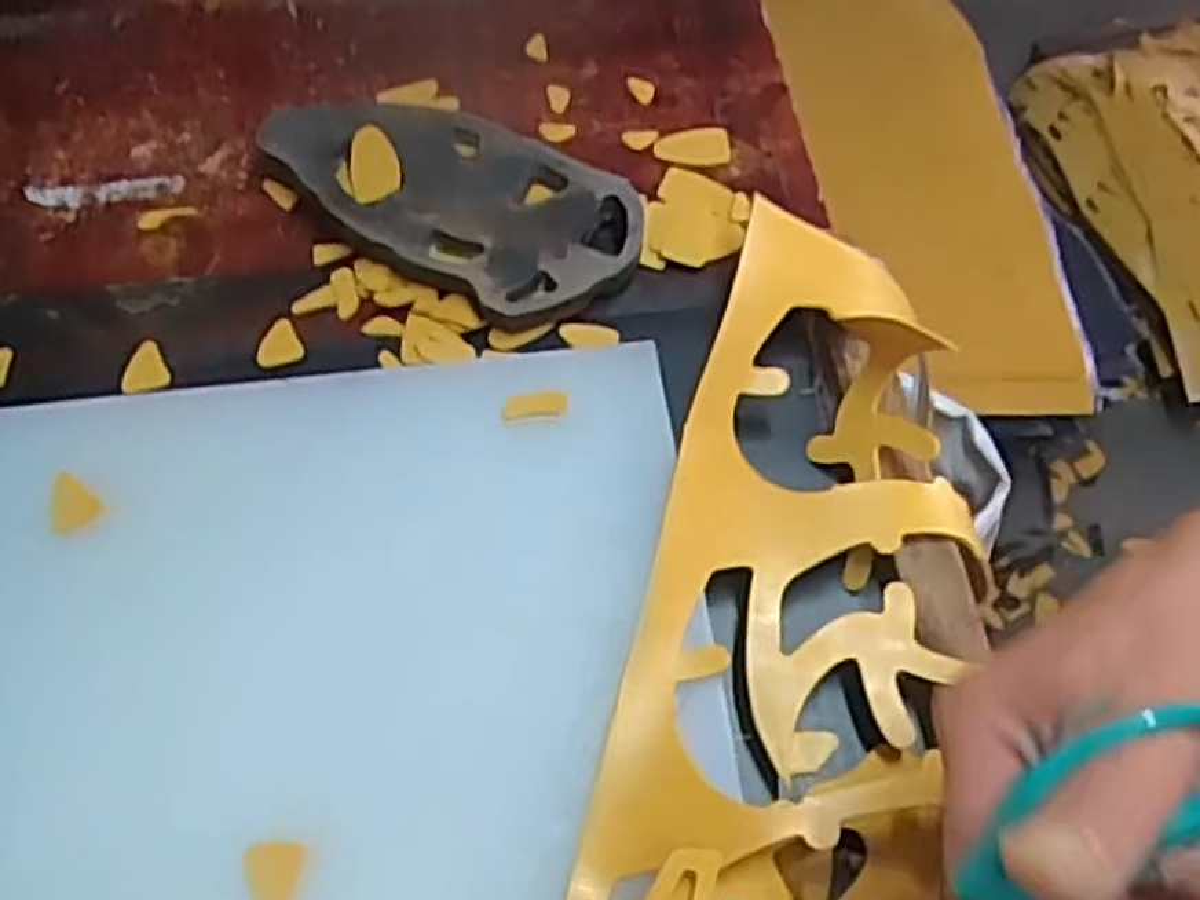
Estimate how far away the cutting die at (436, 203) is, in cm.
61.4
